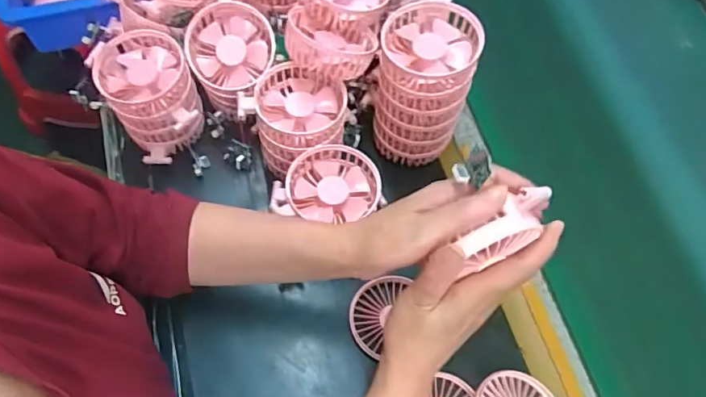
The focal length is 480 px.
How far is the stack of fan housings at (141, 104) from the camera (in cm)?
52.1
